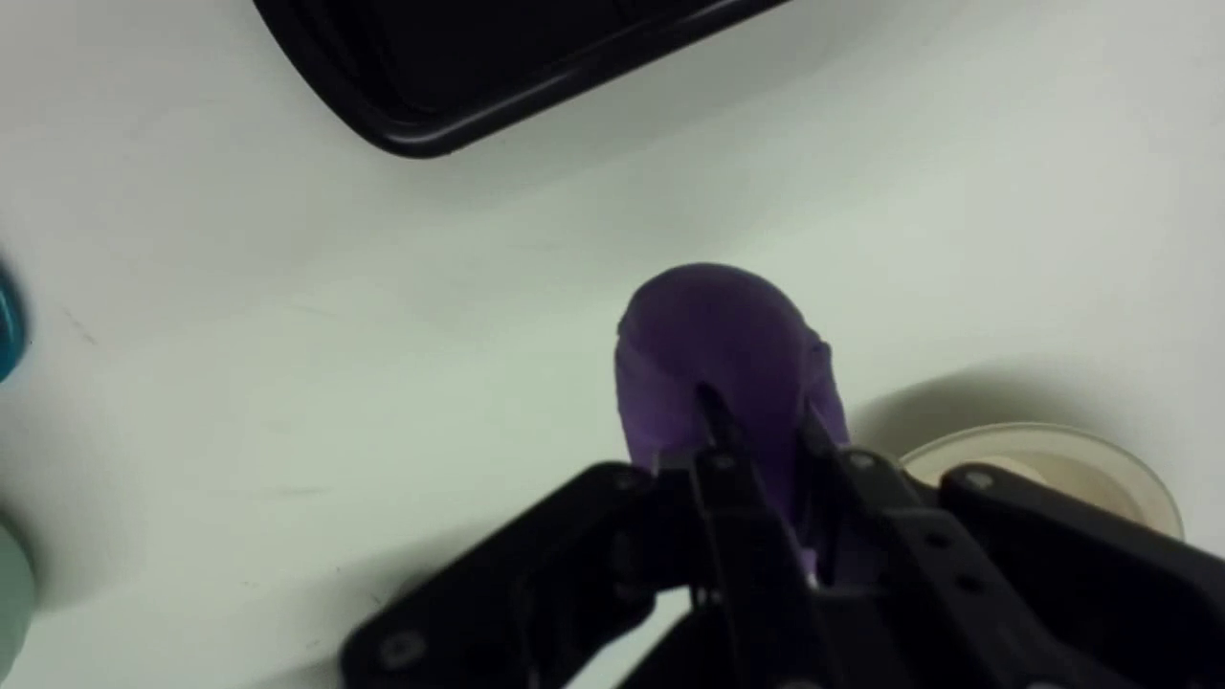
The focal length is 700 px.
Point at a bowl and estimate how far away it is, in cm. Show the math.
Location: (1062, 454)
Opposite edges: (932, 441), (1169, 492)
Apparent span = √((1169 - 932)² + (492 - 441)²) = 242 px
Actual span ≈ 10.1 cm
Depth = focal length · actual span / apparent span = 700 · 10.1 / 242 = 29.2 cm
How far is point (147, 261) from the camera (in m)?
0.344
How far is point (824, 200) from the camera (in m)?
0.309
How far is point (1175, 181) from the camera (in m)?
0.295
